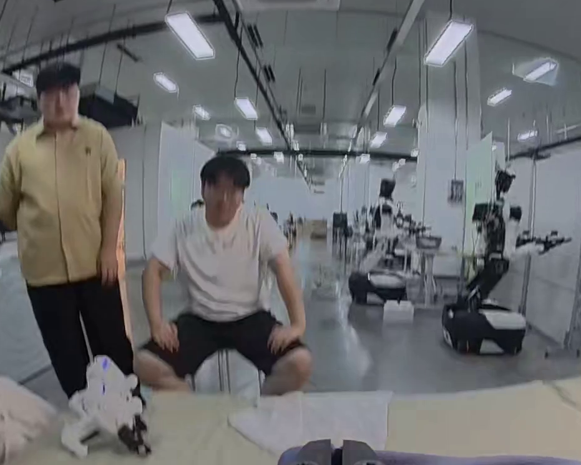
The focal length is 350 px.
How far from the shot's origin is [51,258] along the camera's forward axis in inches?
50.15

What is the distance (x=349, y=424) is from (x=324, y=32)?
7.059 metres

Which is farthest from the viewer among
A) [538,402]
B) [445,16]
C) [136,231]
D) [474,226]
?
[136,231]

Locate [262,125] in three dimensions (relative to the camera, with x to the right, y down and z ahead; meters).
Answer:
(-0.667, -2.444, 7.890)

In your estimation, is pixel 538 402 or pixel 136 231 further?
pixel 136 231

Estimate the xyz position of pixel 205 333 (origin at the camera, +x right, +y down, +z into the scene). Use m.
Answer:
(-0.378, 0.426, 1.468)

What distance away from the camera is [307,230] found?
23.695 ft

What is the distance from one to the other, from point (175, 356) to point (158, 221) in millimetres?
5871

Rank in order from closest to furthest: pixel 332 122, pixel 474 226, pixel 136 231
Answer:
pixel 474 226 < pixel 136 231 < pixel 332 122

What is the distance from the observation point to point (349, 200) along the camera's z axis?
7.255m

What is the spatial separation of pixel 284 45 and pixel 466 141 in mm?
4137

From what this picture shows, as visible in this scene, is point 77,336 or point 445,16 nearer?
point 77,336

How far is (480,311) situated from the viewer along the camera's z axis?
8.300ft

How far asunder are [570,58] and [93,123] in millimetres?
8244

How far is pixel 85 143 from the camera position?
138.9 centimetres

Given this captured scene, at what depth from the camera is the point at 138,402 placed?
32.71 inches

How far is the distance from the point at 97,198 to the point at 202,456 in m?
1.164

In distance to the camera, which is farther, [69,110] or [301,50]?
[301,50]

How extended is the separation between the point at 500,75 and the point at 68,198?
299.40 inches

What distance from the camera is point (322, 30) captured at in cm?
625.6

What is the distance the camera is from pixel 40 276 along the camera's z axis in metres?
1.268

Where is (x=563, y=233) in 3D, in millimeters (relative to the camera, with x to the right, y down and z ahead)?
(2415, -82, 2543)

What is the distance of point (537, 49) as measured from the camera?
5.459 metres
